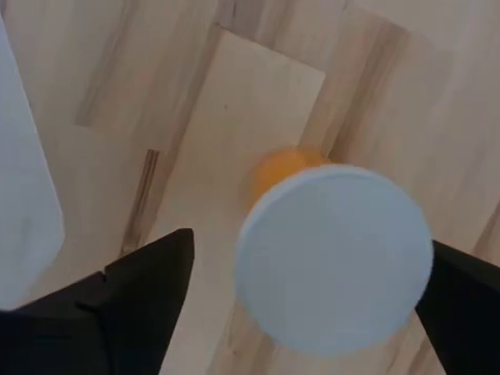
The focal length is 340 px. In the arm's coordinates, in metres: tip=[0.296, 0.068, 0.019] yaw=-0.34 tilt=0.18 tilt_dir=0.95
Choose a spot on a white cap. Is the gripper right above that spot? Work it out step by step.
White cap: pixel (333, 269)
Spot straight below the gripper: (303, 249)
Error right in the image ~ 0.001 m
Error up in the image ~ 0.008 m, after correcting for the viewing angle (in raw pixels, the point is below the landing spot)
Image right, in the arm's axes = (cos(yaw), sin(yaw)) = (cos(-0.34), sin(-0.34)) = (0.943, -0.333)
Image up, in the arm's axes = (-sin(yaw), cos(yaw)) = (0.333, 0.943)
Move = error right * image right + error up * image up = 0.001 * (0.943, -0.333) + 0.008 * (0.333, 0.943) = (0.004, 0.007) m
Goal = tip + move = (0.296, 0.068) + (0.004, 0.007) = (0.300, 0.075) m
Length of the move = sqrt(0.004**2 + 0.007**2) = 0.008 m
Lined up (within 0.02 m)? 0.008 < 0.02, so yes
